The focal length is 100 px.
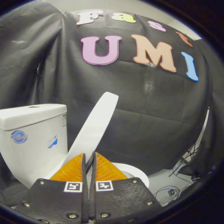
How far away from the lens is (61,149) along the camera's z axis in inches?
17.12

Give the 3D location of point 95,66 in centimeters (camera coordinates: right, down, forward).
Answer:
(-10.9, -39.3, 70.1)

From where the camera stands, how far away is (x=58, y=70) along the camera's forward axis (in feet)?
2.237

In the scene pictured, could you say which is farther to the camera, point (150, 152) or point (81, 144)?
point (150, 152)

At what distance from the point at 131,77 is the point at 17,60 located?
30.32 inches

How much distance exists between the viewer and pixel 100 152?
75.9 cm

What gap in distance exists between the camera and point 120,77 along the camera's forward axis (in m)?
0.693

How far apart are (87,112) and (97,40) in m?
0.709

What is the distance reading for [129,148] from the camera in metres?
0.735

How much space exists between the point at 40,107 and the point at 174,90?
0.853 meters

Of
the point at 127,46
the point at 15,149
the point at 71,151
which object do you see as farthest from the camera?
the point at 127,46

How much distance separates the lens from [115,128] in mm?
726

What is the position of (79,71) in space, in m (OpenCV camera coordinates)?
(-0.240, -0.366, 0.712)

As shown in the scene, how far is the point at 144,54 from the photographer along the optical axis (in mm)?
644

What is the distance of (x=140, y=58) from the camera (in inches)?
25.82

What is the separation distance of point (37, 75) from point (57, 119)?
0.501 metres

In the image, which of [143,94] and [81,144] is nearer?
[81,144]

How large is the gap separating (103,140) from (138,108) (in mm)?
367

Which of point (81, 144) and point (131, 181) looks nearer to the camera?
point (131, 181)

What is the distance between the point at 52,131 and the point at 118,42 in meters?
0.852

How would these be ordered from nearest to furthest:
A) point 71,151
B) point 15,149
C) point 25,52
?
point 71,151 → point 15,149 → point 25,52

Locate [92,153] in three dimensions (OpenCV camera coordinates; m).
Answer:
(-0.026, 0.068, 0.131)

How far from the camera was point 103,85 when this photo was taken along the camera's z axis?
2.329 ft
